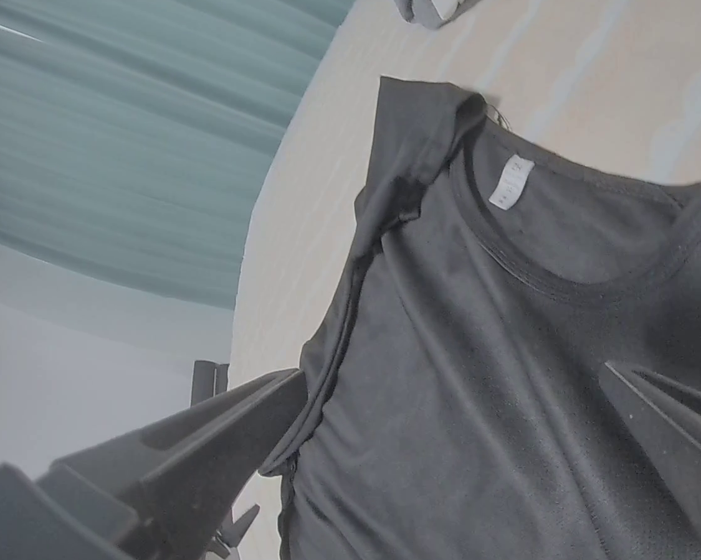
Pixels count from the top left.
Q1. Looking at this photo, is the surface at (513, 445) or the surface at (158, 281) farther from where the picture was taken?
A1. The surface at (158, 281)

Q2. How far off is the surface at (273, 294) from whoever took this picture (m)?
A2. About 0.671 m

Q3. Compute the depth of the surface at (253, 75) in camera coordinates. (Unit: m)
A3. About 1.359 m

